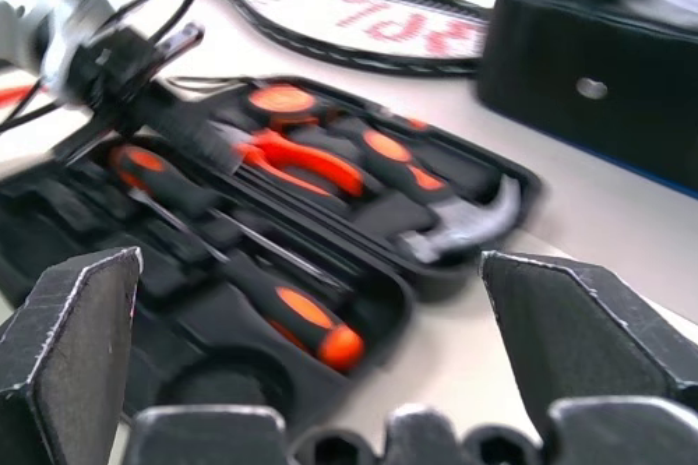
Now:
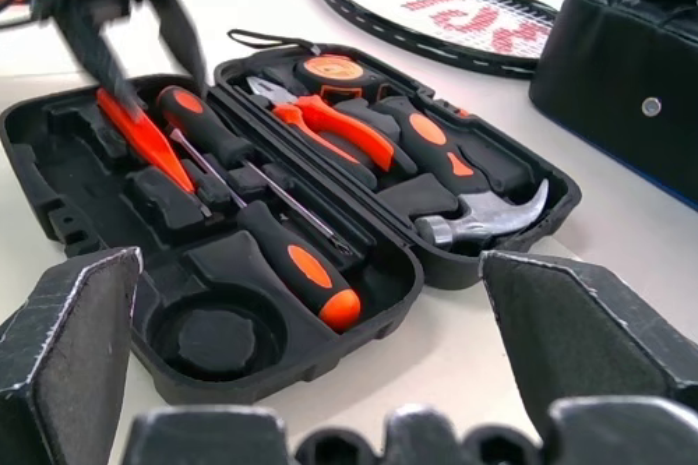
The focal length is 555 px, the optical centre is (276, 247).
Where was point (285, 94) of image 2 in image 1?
[240, 134]
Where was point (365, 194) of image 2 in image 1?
[339, 224]
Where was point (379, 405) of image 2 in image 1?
hidden
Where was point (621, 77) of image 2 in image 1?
[559, 65]
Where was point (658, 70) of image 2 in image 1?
[591, 54]
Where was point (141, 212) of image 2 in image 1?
hidden
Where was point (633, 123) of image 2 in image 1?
[580, 107]
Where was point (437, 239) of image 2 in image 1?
[419, 257]
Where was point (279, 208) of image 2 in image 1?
[260, 254]
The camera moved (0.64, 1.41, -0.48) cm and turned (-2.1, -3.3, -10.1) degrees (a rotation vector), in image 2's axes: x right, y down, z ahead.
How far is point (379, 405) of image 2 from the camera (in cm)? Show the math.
Same point in image 1: hidden, so can't triangulate
Depth by eye ≈ 23.8 cm
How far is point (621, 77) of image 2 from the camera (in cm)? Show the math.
Same point in image 1: (559, 65)
Lens distortion: small
Without the rotation = (559, 65) rotated by (2.1, 3.3, 10.1) degrees = (635, 94)
Shift in y = 94 - 77 = 17 px
Pixels from centre = 94 - 247 = -153 px
Depth = (focal length * move down - pixels from centre * move ahead) / shift = (555 * 1.41 - (-153) * (-0.48)) / 17 = (782.55 - 73.44) / 17 = 709.11 / 17 = 41.7 cm
